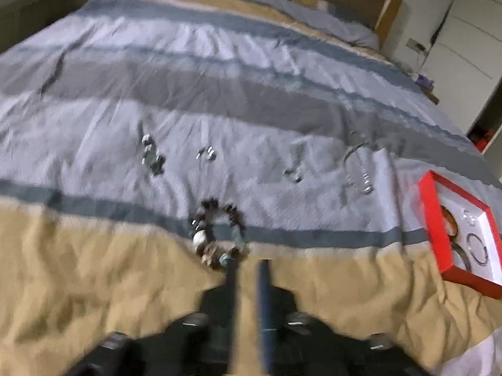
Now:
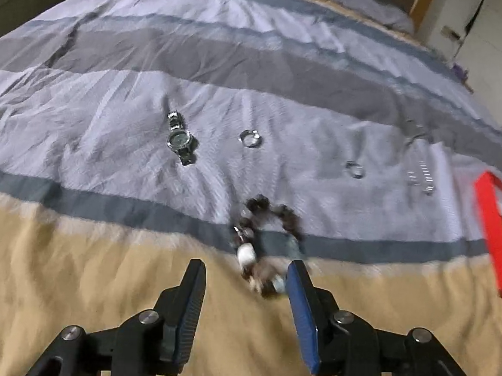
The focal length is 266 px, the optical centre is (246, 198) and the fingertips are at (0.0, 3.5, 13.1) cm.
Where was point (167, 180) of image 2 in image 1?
[142, 187]
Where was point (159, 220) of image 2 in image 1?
[136, 216]
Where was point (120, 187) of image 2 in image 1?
[107, 193]
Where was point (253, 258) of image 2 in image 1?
[205, 241]
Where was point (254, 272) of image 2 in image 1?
[205, 251]
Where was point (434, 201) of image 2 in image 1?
[372, 199]
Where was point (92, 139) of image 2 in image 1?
[84, 157]
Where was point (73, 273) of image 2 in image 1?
[73, 255]
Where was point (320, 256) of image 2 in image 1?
[259, 241]
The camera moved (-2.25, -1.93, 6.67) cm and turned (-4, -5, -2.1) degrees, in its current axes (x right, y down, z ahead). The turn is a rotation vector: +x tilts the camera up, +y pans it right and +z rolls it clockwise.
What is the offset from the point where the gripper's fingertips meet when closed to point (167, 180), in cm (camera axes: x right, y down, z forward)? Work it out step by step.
In image 1: (142, 187)
Lens distortion: small
With the camera's turn undone = (142, 187) rotated by (4, 5, 2.1) degrees = (168, 166)
Shift in y = 166 - 180 = -14 px
Pixels from centre = 166 - 198 = -32 px
Depth = (focal length * move down - pixels from centre * move ahead) / shift = (266 * (-1.93) - (-32) * 6.67) / (-14) = (-513.38 - (-213.44)) / (-14) = -299.94 / (-14) = 21.4 cm
Right of the camera: about -6.5 cm
Down from the camera: about -1.5 cm
Offset = (right, down, depth) - fingertips = (-6.5, -1.5, 21.4) - (0.0, 3.5, 13.1) = (-6.5, -5.0, 8.3) cm
If I closed now, would that point be between the fingertips? no
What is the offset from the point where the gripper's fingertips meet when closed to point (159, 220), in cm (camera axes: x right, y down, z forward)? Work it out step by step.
In image 1: (136, 216)
Lens distortion: small
With the camera's turn undone = (136, 216) rotated by (4, 5, 2.1) degrees = (162, 194)
Shift in y = 194 - 220 = -26 px
Pixels from centre = 194 - 198 = -4 px
Depth = (focal length * move down - pixels from centre * move ahead) / shift = (266 * (-1.93) - (-4) * 6.67) / (-26) = (-513.38 - (-26.68)) / (-26) = -486.7 / (-26) = 18.7 cm
Right of the camera: about -6.4 cm
Down from the camera: about 1.6 cm
Offset = (right, down, depth) - fingertips = (-6.4, 1.6, 18.7) - (0.0, 3.5, 13.1) = (-6.4, -1.9, 5.6) cm
If I closed now, would that point be between the fingertips? no
